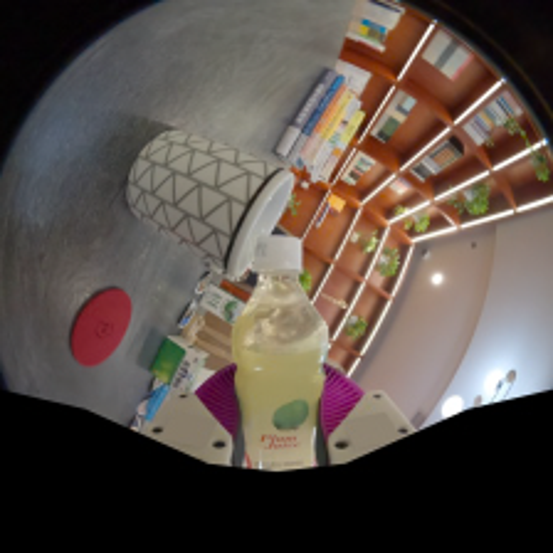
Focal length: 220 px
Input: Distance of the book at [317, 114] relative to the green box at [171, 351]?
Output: 0.513m
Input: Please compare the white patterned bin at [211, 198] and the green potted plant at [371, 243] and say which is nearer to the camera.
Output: the white patterned bin
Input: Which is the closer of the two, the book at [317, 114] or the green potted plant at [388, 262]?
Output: the book
